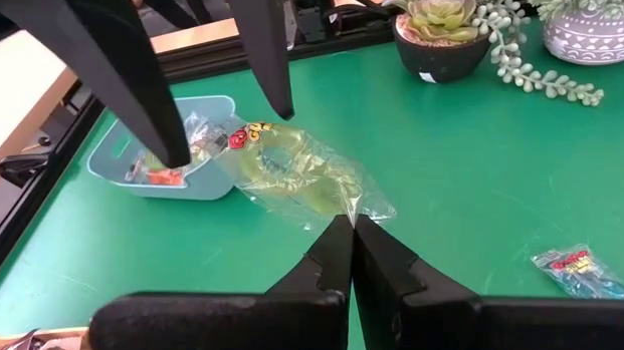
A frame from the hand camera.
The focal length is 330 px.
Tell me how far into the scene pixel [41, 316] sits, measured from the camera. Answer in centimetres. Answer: 31.2 centimetres
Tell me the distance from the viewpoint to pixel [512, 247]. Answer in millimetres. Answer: 232 millimetres
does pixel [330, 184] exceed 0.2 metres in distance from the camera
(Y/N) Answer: N
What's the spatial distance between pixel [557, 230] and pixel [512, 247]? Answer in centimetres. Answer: 3.4 centimetres
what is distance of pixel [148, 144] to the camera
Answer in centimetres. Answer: 10.1 centimetres
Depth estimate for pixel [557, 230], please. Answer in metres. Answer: 0.230 metres
